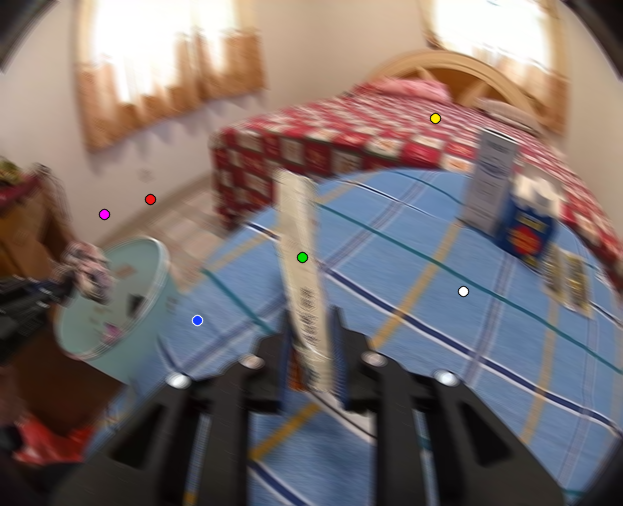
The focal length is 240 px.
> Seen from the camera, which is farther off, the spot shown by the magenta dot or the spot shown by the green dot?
The spot shown by the magenta dot
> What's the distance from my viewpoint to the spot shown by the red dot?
1.476 m
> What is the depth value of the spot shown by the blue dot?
0.182 m
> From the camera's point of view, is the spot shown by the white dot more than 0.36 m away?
No
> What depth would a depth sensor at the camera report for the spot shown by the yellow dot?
0.882 m
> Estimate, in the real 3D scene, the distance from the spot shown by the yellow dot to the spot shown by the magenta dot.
2.067 m
